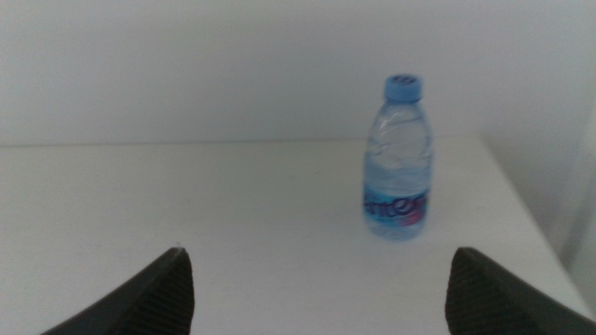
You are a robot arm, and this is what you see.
Along the gripper's forward direction, how far do the fingertips have left to the bottle (m)? Round it. Answer: Around 0.25 m.
Gripper aimed at the bottle, within 0.04 m? (Y/N) Answer: N.
